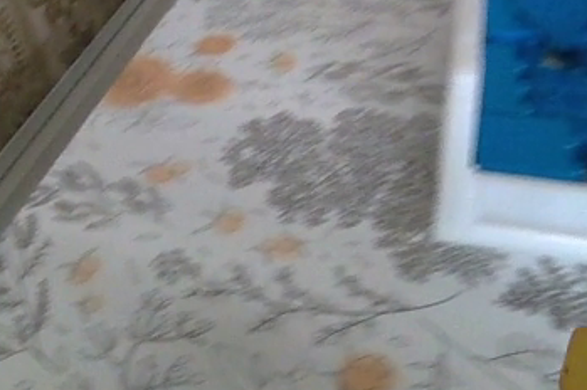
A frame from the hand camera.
**Question:** Tell me the sideways distance I'd have to cover to line up with the blue legos @ (579, 66).
A. left 17.7 centimeters
B. right 17.7 centimeters
**Answer:** B

**Question:** what's the forward distance to the blue legos @ (579, 66) from the fingertips along the gripper's axis
A. 9.0 centimeters
B. 14.7 centimeters
C. 24.0 centimeters
**Answer:** C

